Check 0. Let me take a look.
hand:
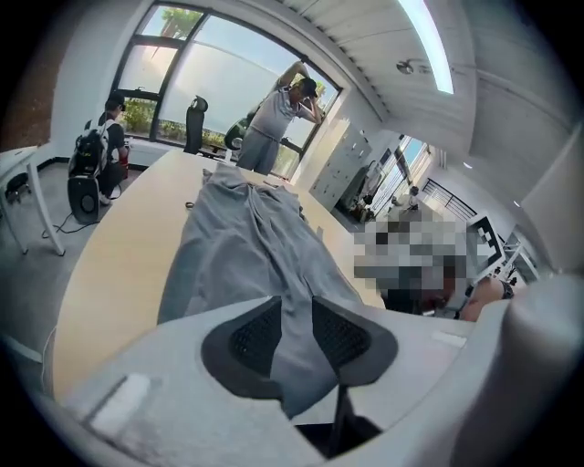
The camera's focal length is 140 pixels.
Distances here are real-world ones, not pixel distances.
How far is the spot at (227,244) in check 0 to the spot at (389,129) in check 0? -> ~363.2 centimeters
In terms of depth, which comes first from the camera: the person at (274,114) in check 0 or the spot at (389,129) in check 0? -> the person at (274,114) in check 0
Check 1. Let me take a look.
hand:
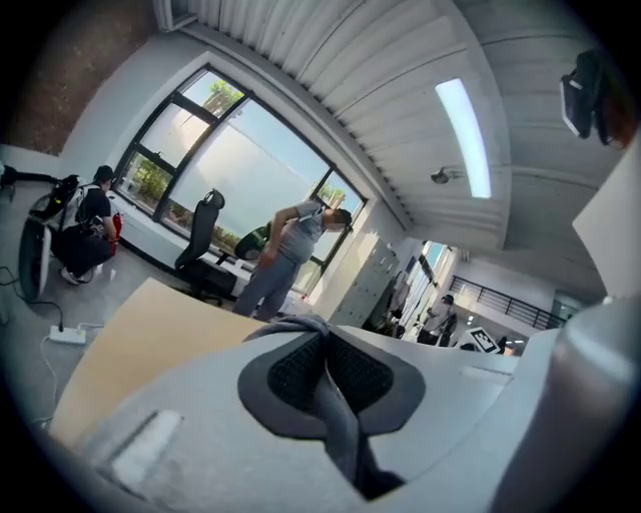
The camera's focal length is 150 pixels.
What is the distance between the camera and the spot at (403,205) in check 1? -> ~264.4 centimeters
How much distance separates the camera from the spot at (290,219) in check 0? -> ~48.1 centimeters
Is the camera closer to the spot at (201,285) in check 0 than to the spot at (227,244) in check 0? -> yes
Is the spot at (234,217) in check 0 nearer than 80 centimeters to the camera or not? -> yes
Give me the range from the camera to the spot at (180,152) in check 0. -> ~54.9 centimeters
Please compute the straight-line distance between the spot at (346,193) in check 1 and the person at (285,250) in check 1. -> ~181.7 centimeters
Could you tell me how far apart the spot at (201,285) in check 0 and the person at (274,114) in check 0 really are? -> ~148.0 centimeters
